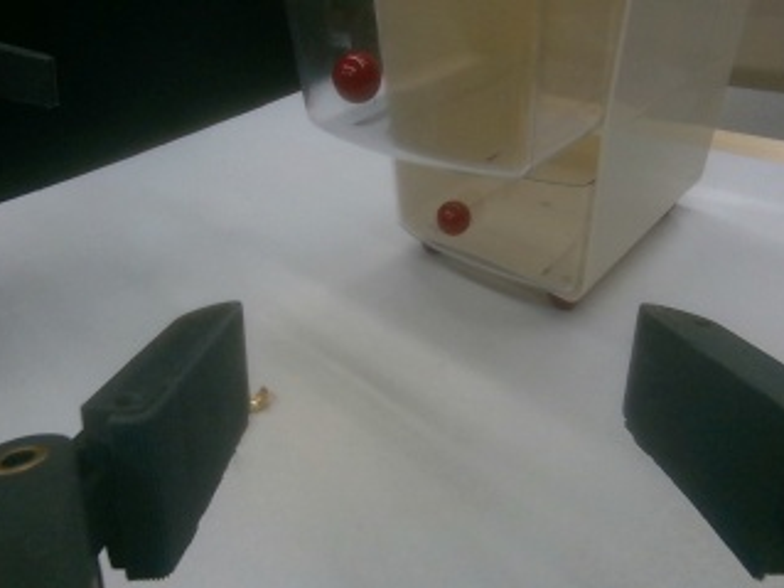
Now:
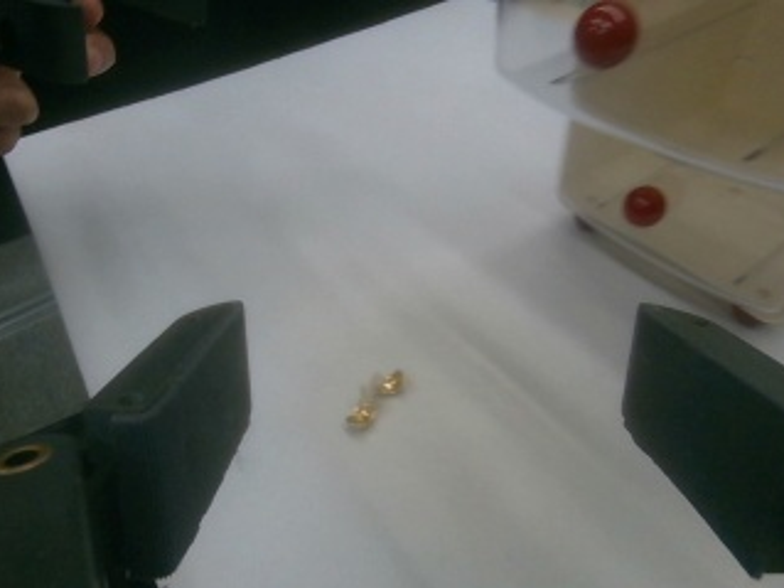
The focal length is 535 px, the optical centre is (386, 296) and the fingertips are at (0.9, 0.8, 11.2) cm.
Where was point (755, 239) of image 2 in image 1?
[557, 238]
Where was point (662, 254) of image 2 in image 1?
[482, 258]
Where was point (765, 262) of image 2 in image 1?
[566, 254]
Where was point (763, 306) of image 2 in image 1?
[563, 287]
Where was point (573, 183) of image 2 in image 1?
[410, 212]
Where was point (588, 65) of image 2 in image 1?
[349, 100]
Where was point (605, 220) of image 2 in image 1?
[436, 238]
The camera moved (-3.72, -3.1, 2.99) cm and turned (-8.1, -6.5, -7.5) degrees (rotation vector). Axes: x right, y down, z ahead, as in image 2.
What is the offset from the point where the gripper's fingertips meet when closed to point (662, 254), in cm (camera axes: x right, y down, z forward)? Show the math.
Same point in image 1: (482, 258)
Lens distortion: small
With the camera's turn undone = (482, 258) rotated by (8.1, 6.5, 7.5) degrees = (558, 196)
Parallax in x = 558 - 662 = -104 px
Pixels from centre = 558 - 386 = 172 px
Depth = (focal length · move right - pixels from centre · move ahead) / parallax = (535 · (-3.72) - 172 · 2.99) / (-104) = (-1990.2 - 514.28) / (-104) = -2504.48 / (-104) = 24.1 cm
Right of the camera = (x - centre x) · depth / focal length = (662 - 386) · 24.1 / 535 = 12.4 cm
Down from the camera = (y - centre y) · depth / focal length = (254 - 296) · 24.1 / 535 = -1.9 cm
From the fingertips = (right, down, depth) - fingertips = (12.4, -1.9, 24.1) - (0.9, 0.8, 11.2) = (11.5, -2.7, 12.9) cm
Between the fingers? no
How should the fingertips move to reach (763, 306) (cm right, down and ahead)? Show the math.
Same point in image 1: (563, 287)
Lens distortion: small
With the camera's turn undone = (563, 287) rotated by (8.1, 6.5, 7.5) degrees = (640, 237)
Parallax in x = 640 - 763 = -123 px
Pixels from centre = 640 - 386 = 254 px
Depth = (focal length · move right - pixels from centre · move ahead) / parallax = (535 · (-3.72) - 254 · 2.99) / (-123) = (-1990.2 - 759.46) / (-123) = -2749.66 / (-123) = 22.4 cm
Right of the camera ≈ 16.0 cm
Down from the camera ≈ 0.4 cm
From the fingertips = (right, down, depth) - fingertips = (16.0, 0.4, 22.4) - (0.9, 0.8, 11.2) = (15.1, -0.4, 11.2) cm
Between the fingers? no
